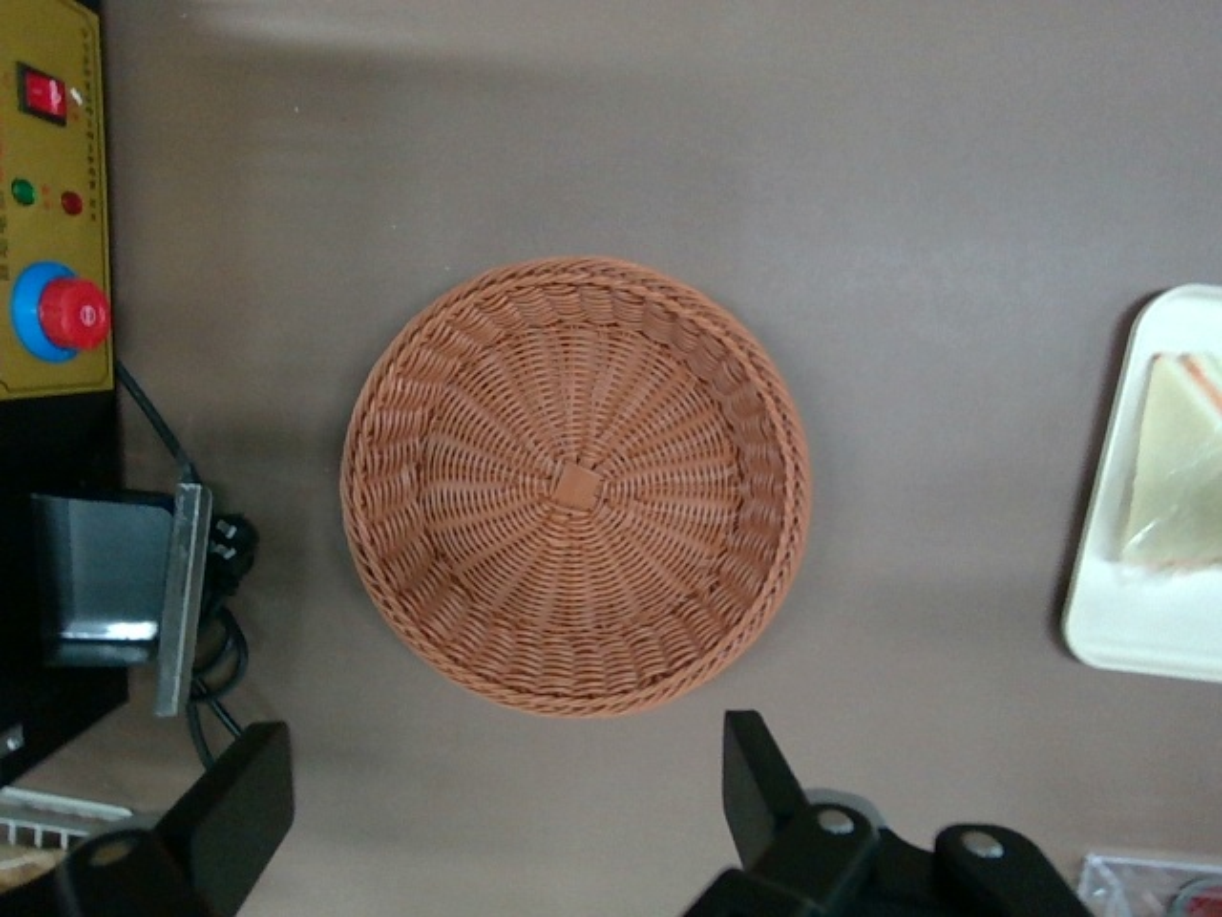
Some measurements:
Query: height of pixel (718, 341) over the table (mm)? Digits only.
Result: 56
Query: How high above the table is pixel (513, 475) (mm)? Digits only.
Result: 16
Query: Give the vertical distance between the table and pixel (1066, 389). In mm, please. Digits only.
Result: 0
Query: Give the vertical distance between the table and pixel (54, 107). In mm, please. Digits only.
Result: 61
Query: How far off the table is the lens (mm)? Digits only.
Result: 507
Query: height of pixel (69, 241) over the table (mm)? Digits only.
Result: 59
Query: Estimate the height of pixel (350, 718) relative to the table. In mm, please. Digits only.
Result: 0
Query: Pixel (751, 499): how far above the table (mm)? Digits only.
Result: 22
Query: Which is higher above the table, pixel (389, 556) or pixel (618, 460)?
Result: pixel (389, 556)
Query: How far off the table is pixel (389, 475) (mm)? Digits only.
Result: 31
